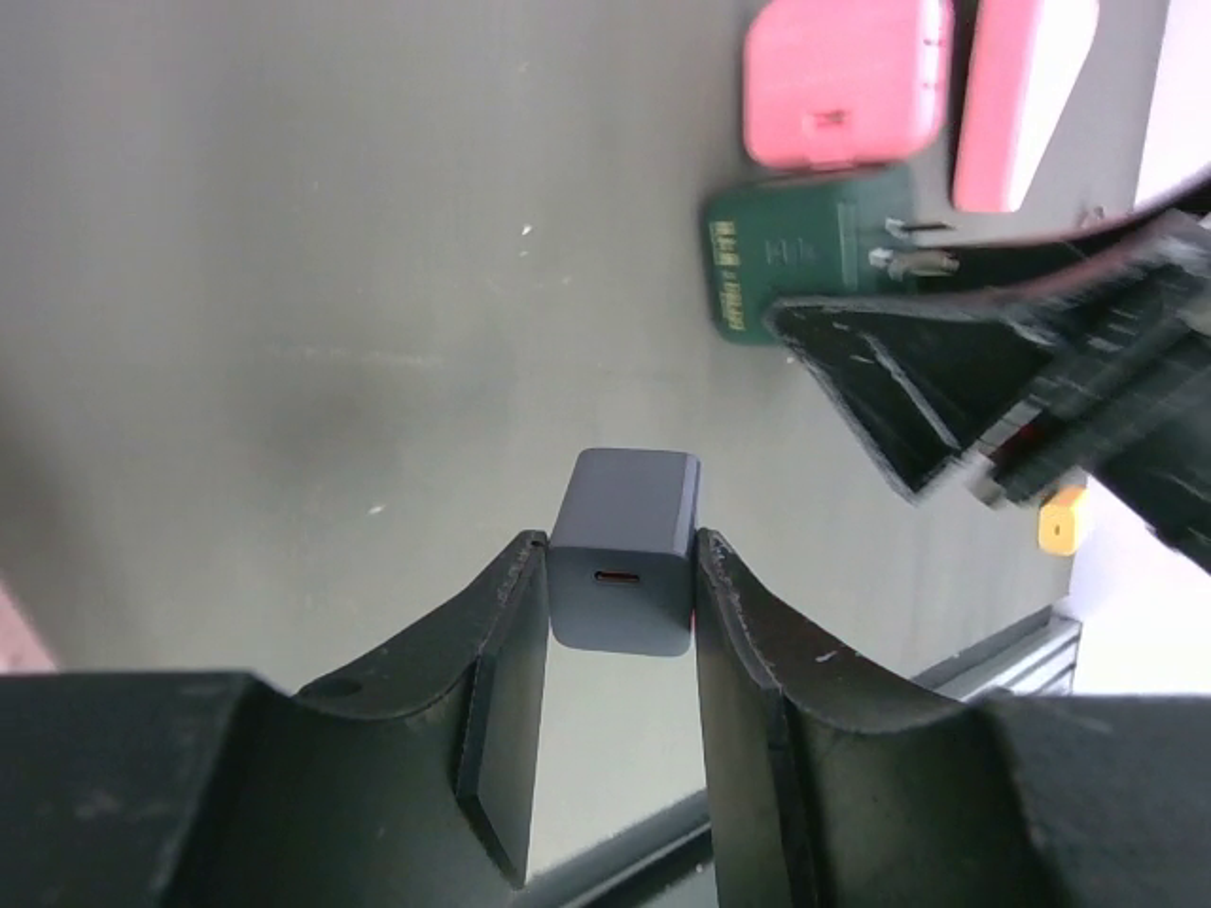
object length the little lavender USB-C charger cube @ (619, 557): 4.1 cm.
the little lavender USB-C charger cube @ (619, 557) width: 2.6 cm.
